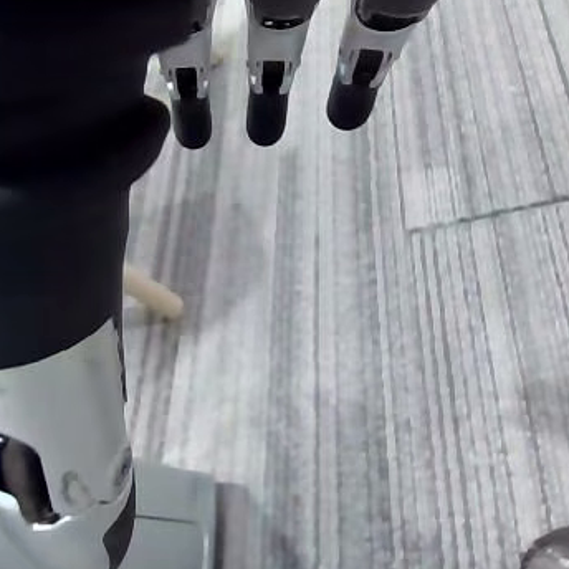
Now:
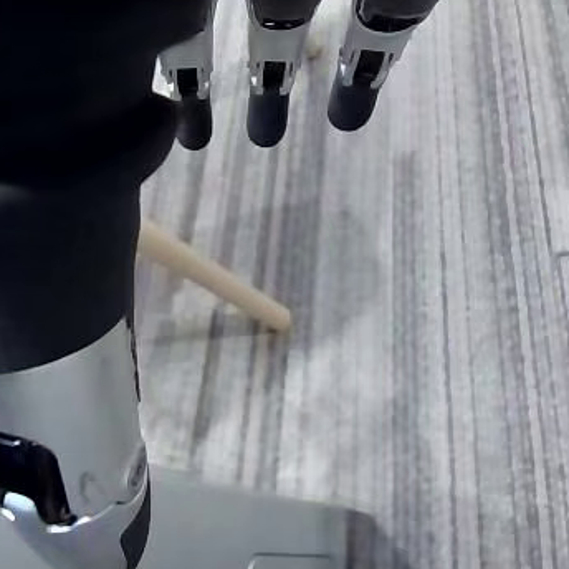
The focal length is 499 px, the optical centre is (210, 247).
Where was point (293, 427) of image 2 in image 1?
[179, 411]
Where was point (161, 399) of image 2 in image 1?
hidden
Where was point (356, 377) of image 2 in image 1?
[238, 356]
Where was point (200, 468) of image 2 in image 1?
hidden
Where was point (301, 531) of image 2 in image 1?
[165, 495]
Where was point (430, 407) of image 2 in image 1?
[301, 377]
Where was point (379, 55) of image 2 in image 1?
on the gripper
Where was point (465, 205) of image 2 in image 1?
[337, 193]
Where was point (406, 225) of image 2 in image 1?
[288, 213]
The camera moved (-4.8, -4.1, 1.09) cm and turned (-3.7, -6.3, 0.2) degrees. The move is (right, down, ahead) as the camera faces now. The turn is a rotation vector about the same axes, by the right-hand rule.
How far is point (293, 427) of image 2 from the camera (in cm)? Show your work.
Match in image 1: (179, 411)
Lens distortion: small
Without the rotation = (179, 411) rotated by (3.7, 6.3, -0.2) degrees = (235, 376)
Disparity in x = 235 - 293 = -58 px
Pixels from centre = 235 - 210 = 25 px
Depth = (focal length * move right - pixels from centre * move ahead) / disparity = (499 * (-4.8) - 25 * 1.09) / (-58) = (-2395.2 - 27.25) / (-58) = -2422.45 / (-58) = 41.8 cm
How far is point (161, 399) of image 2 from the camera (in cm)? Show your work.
Match in image 1: hidden, so can't triangulate
Depth by eye ~ 54.7 cm
